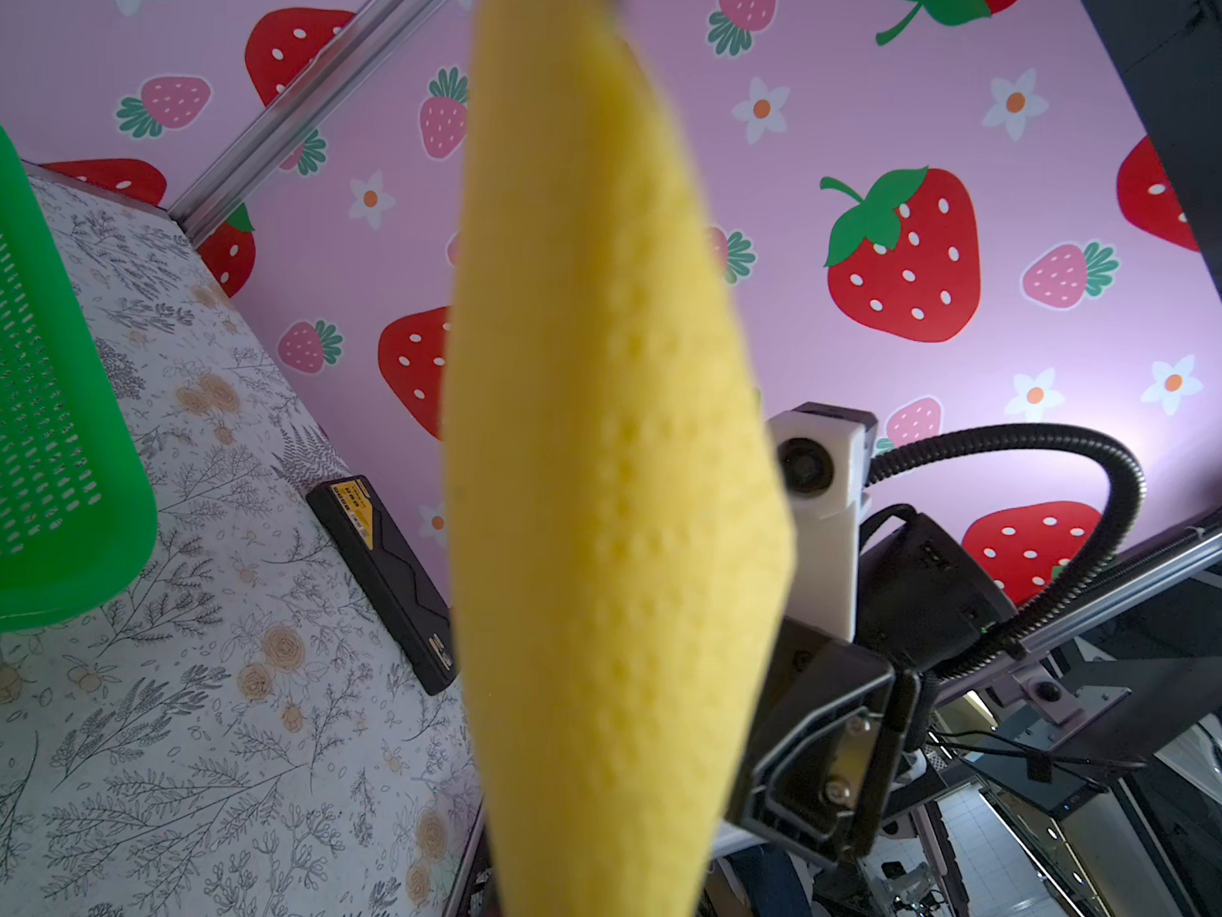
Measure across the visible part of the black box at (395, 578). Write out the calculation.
Real size ≈ 7.3 cm
Opposite edges: (367, 596), (420, 563)
Size in the image = √((420 − 367)² + (596 − 563)²) = 62 px
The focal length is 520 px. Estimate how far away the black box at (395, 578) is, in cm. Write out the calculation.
Depth = focal length × real size / size in the image = 520 × 7.3 / 62 = 61.2 cm
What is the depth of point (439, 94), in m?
0.622
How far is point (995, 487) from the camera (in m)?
0.633
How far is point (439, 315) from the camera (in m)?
0.672
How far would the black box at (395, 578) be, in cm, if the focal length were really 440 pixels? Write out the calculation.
Depth = focal length × real size / size in the image = 440 × 7.3 / 62 = 51.8 cm
